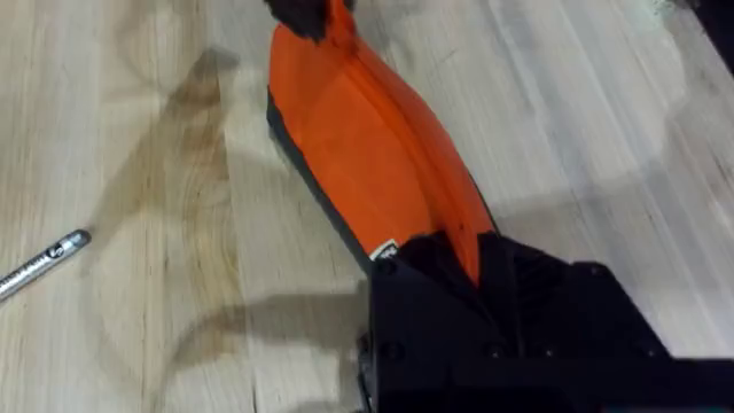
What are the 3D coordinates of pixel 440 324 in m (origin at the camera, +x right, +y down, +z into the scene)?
(0.024, 0.035, 0.128)

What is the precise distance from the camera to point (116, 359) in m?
0.257

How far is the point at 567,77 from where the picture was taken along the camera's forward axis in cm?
31.6

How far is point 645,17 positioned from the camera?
0.333 metres

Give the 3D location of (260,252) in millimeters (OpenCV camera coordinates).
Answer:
(-68, 28, 277)

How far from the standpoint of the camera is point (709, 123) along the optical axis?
0.985ft

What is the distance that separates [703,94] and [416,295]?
12.18 inches

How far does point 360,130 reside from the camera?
0.683 ft

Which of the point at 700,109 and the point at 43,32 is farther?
the point at 43,32

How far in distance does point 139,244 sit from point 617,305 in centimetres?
27.6

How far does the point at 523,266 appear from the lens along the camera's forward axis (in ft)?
0.507

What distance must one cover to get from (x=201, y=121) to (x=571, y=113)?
0.274m

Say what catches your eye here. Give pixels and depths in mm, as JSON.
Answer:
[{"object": "silver pen", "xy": [46, 263], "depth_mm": 272}]

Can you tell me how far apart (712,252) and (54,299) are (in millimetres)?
427

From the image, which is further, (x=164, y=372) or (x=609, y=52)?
(x=609, y=52)

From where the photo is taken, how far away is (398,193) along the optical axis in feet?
0.669

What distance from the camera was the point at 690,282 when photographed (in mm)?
263

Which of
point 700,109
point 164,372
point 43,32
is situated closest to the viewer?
point 164,372
